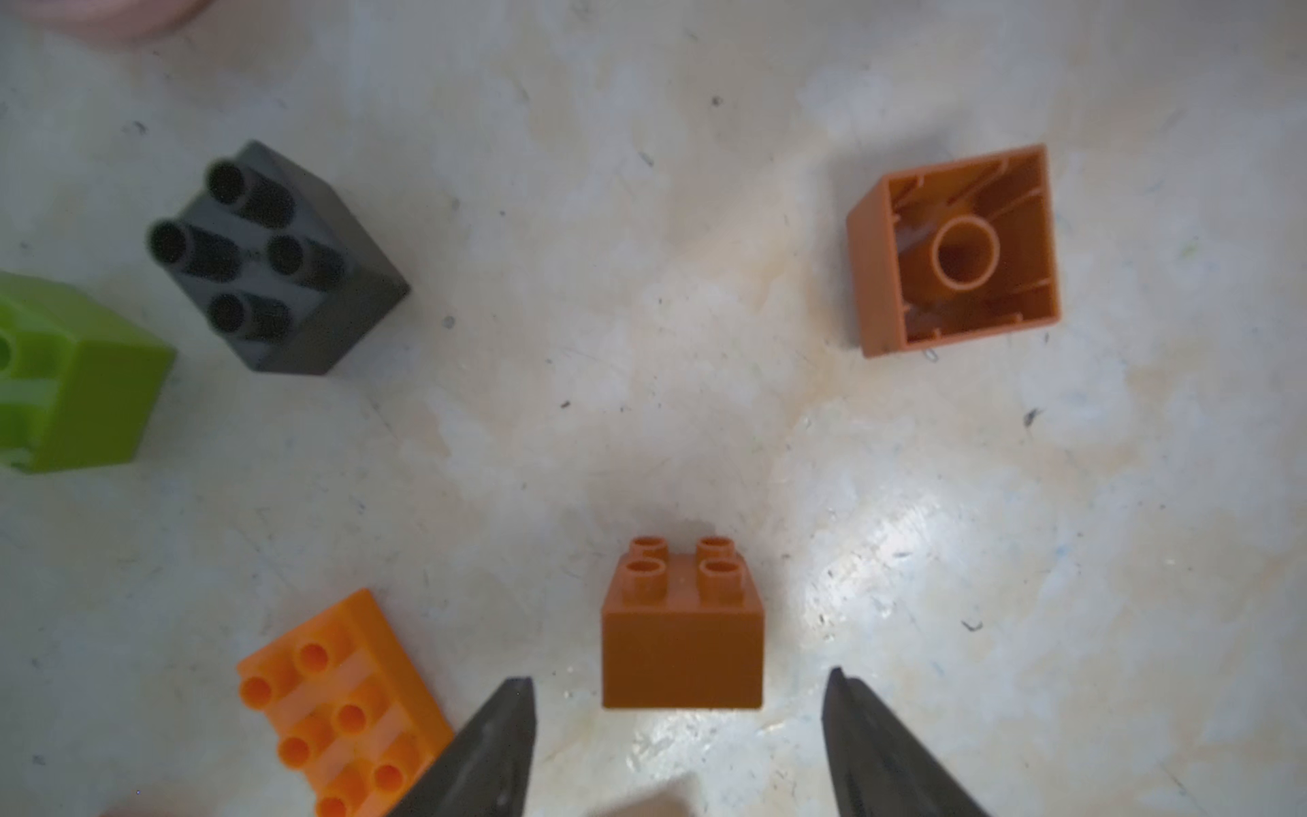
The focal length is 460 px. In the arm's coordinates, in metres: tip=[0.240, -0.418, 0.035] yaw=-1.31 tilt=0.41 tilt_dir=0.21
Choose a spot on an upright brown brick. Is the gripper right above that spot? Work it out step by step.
Upright brown brick: pixel (683, 637)
Where the gripper would land: (668, 645)
Offset right in the image: about 0.002 m
Offset up in the image: about 0.017 m
Image right, in the arm's axes = (cos(yaw), sin(yaw)) = (cos(-1.31), sin(-1.31)) = (0.258, -0.966)
Image up, in the arm's axes = (-sin(yaw), cos(yaw)) = (0.966, 0.258)
Move = offset right * image right + offset up * image up = 0.002 * (0.258, -0.966) + 0.017 * (0.966, 0.258) = (0.017, 0.002) m
Target = tip + move = (0.240, -0.418) + (0.017, 0.002) = (0.257, -0.416) m
Distance to move = sqrt(0.017^2 + 0.002^2) = 0.017 m
Lined up (within 0.02 m)? 0.017 < 0.02, so yes
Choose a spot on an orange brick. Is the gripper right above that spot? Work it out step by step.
Orange brick: pixel (340, 707)
Where the gripper would land: (668, 645)
Offset right in the image: about -0.075 m
Offset up in the image: about -0.008 m
Image right, in the arm's axes = (cos(yaw), sin(yaw)) = (cos(-1.31), sin(-1.31)) = (0.258, -0.966)
Image up, in the arm's axes = (-sin(yaw), cos(yaw)) = (0.966, 0.258)
Move = offset right * image right + offset up * image up = -0.075 * (0.258, -0.966) + (-0.008) * (0.966, 0.258) = (-0.027, 0.070) m
Target = tip + move = (0.240, -0.418) + (-0.027, 0.070) = (0.213, -0.348) m
Distance to move = sqrt((-0.027)^2 + 0.070^2) = 0.075 m
Lined up (within 0.02 m)? 0.075 >= 0.02, so no
